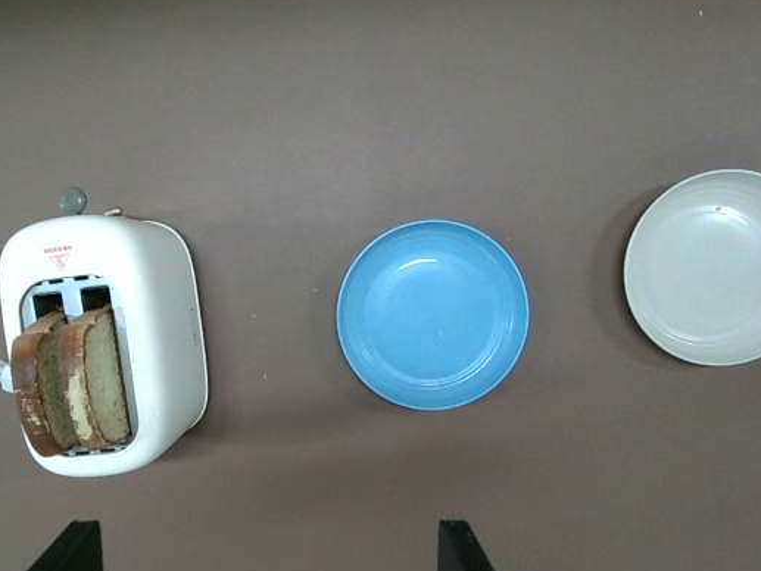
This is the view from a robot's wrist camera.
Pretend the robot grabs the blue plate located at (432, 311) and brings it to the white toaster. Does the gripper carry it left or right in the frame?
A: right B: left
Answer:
B
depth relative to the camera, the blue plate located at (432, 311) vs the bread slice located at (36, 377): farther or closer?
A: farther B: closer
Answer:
A
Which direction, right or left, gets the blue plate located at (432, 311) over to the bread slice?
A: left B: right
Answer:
A
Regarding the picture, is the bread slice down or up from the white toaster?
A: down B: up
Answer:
A
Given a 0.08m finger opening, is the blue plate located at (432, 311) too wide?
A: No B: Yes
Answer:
B
